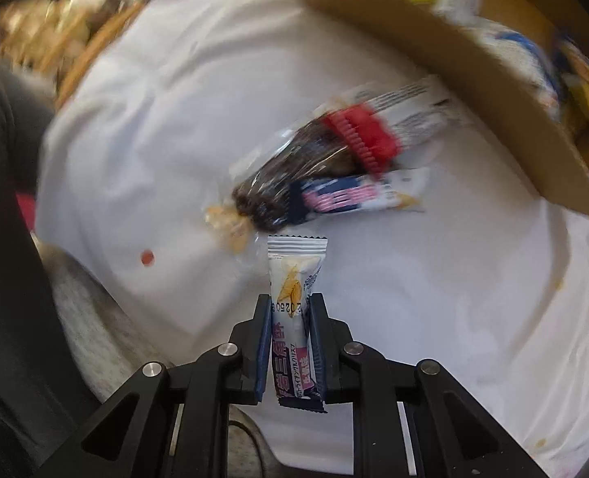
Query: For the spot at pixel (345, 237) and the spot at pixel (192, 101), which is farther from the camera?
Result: That's the spot at pixel (192, 101).
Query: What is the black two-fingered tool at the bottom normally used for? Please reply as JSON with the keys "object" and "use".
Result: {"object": "black two-fingered gripper", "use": "grasping and holding objects"}
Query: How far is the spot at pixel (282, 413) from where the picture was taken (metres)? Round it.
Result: I'd say 0.14m.
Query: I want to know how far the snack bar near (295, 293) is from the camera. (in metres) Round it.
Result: About 0.11m from the camera.
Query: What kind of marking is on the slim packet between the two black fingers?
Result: It has colourful printing with a yellow-orange design and some dark printed characters.
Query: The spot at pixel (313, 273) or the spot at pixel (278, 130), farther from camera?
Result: The spot at pixel (278, 130) sits farther back.
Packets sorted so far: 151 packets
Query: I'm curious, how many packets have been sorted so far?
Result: So far, 151 packets have been sorted.
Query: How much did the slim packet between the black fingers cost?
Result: I can't tell its price from the photo.
